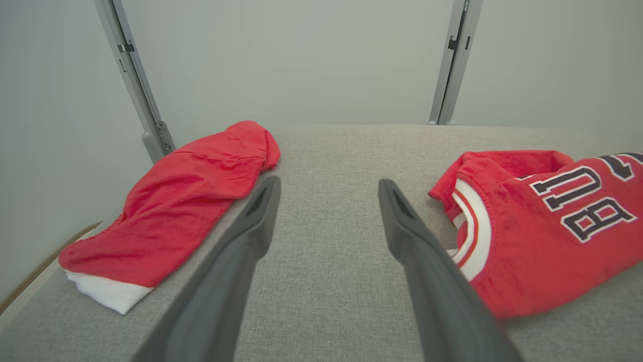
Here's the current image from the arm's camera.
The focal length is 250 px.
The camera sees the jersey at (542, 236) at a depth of 7 in.
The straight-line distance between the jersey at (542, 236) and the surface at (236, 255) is 9 in.
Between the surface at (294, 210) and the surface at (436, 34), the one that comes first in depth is the surface at (294, 210).
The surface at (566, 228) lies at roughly 8 in from the camera.
